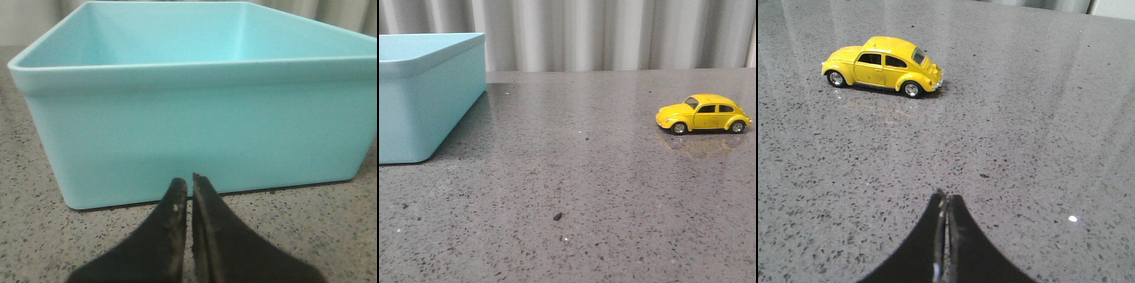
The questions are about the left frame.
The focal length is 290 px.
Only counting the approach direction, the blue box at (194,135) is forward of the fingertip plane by 0.07 m.
